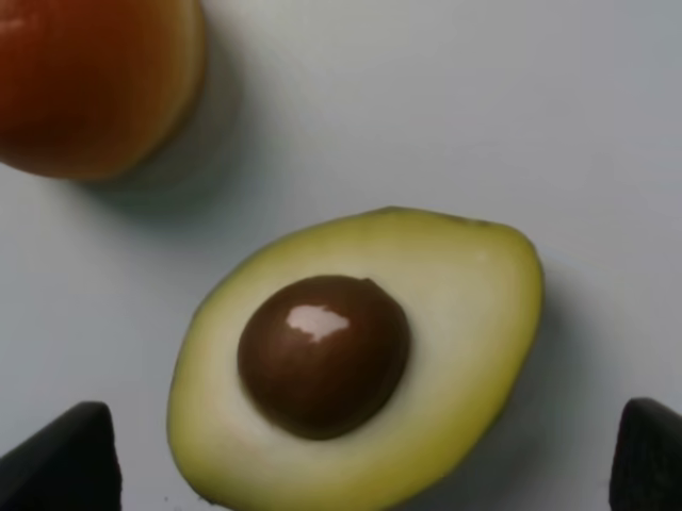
<question>Quick one: fingertip distance to the avocado at (x=363, y=351)? (in cm) Roughly is fine. Digits only.</question>
<answer>2</answer>
